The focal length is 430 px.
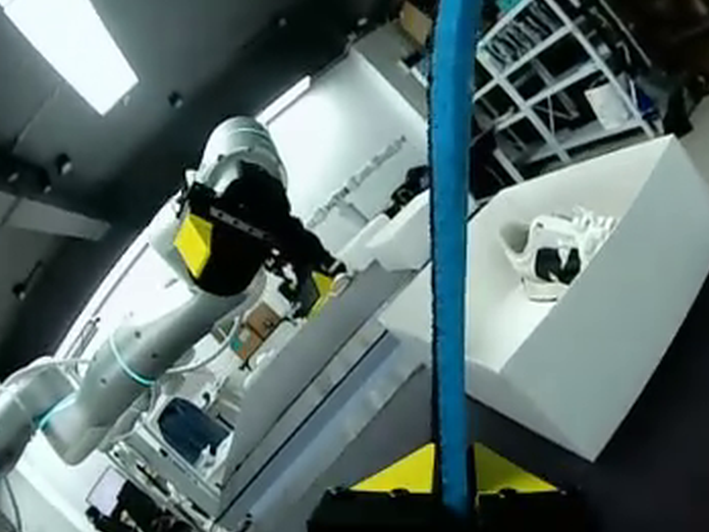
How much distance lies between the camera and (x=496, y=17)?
297.9 cm

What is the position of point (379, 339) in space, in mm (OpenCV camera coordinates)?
(67, 197, 1145)

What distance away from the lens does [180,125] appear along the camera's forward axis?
14.475 feet

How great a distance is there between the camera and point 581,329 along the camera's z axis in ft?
0.954

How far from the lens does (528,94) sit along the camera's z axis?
12.132 ft

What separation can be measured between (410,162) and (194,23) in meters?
2.734

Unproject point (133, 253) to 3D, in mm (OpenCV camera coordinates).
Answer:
(-2501, -163, 4341)

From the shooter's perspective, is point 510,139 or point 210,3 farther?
point 510,139

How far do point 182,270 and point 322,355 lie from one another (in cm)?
102.6

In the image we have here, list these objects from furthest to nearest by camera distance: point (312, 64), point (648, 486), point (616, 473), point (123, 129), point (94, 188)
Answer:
point (312, 64)
point (94, 188)
point (123, 129)
point (616, 473)
point (648, 486)

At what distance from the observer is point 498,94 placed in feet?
13.471

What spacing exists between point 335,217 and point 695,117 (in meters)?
3.217

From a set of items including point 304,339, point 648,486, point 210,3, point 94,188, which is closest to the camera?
point 648,486

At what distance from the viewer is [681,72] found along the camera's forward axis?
7.595 feet

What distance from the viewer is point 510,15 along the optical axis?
2776 millimetres

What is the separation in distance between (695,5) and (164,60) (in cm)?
555.5

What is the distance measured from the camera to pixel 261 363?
3928mm

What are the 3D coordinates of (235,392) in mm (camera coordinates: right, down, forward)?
(-1305, 1288, 4282)

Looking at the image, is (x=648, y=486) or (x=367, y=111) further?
(x=367, y=111)

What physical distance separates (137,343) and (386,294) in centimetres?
99.4

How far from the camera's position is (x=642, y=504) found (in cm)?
22.7

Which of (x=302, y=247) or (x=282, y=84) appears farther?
(x=282, y=84)

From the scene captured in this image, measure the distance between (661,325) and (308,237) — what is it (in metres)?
0.335
